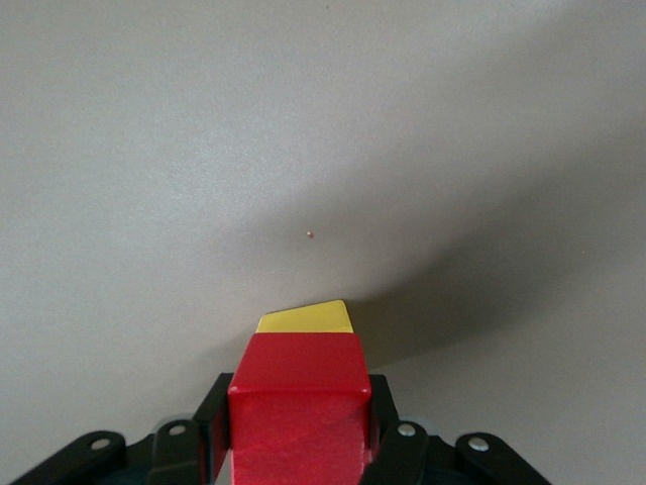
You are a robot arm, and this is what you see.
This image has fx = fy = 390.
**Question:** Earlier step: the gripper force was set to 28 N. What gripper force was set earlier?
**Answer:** The gripper force was set to 28 N.

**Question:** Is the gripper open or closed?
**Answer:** It is partly open, with its black fingers on either side of a block.

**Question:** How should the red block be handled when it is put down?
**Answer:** Lower it gently, then release

**Question:** If I'm looking through this camera, how far away is pixel (523, 186)? Use millimeters. Return JSON.
**Answer:** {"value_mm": 227}

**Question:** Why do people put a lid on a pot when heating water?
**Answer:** A lid keeps heat in, so the water boils sooner.

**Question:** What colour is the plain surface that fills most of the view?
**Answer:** Light grey

**Question:** I want to know how far the red block @ (298, 404) is from the camera. Use millimeters. Return JSON.
**Answer:** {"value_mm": 133}

